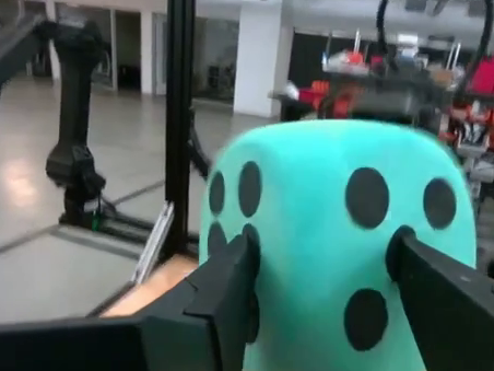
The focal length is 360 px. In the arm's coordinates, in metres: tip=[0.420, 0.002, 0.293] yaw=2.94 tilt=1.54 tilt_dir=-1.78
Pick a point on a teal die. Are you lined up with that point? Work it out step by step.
Teal die: pixel (320, 183)
Spot straight below the gripper: (331, 253)
Error right in the image ≈ -0.007 m
Error up in the image ≈ -0.006 m (measured in the arm's xy plane; from this camera angle, the point appears above the landing spot)
Image right, in the arm's axes = (cos(yaw), sin(yaw)) = (cos(2.94), sin(2.94)) = (-0.980, 0.200)
Image up, in the arm's axes = (-sin(yaw), cos(yaw)) = (-0.200, -0.980)
Move = error right × image right + error up × image up = -0.007 × (-0.980, 0.200) + (-0.006) × (-0.200, -0.980) = (0.008, 0.004) m
Target = tip + move = (0.420, 0.002) + (0.008, 0.004) = (0.428, 0.006) m
Distance to move = √(0.008² + 0.004²) = 0.009 m
Lined up (within 0.02 m)? 0.009 < 0.02, so yes
